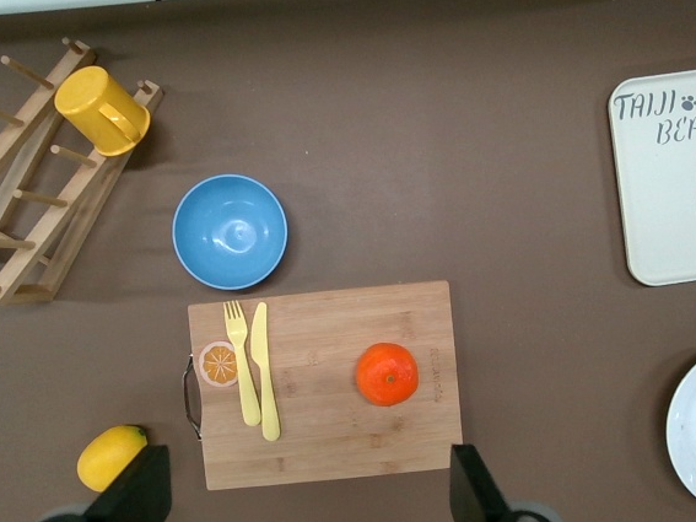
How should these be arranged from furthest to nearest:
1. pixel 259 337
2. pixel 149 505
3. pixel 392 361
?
pixel 259 337
pixel 392 361
pixel 149 505

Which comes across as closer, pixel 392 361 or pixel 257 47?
pixel 392 361

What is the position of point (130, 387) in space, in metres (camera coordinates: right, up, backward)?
(-0.280, -0.163, -0.601)

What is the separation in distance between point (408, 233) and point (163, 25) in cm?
41.0

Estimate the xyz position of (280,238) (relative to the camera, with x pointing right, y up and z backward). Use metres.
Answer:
(-0.082, 0.026, -0.577)

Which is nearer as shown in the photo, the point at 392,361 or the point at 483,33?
the point at 392,361

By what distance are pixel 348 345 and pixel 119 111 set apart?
1.221ft

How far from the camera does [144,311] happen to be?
0.603m

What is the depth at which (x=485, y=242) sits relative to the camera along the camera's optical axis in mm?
614

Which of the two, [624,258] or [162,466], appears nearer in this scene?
[162,466]

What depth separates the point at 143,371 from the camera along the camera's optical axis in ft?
1.975

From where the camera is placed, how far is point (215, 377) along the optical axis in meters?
0.588

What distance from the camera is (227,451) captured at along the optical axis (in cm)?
58.9

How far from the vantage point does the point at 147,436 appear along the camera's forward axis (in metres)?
0.600

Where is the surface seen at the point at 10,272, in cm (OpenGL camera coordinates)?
(-36.7, -1.2, -50.7)

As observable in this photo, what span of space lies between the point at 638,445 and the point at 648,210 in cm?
30.4

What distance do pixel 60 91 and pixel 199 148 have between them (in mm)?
160

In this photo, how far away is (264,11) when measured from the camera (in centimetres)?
61.1

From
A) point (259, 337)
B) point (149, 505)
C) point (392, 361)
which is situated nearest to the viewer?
point (149, 505)

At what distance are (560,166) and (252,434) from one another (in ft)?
1.708

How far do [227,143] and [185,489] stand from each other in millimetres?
449

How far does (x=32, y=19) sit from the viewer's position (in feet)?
1.986

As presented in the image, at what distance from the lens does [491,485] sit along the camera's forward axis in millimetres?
121
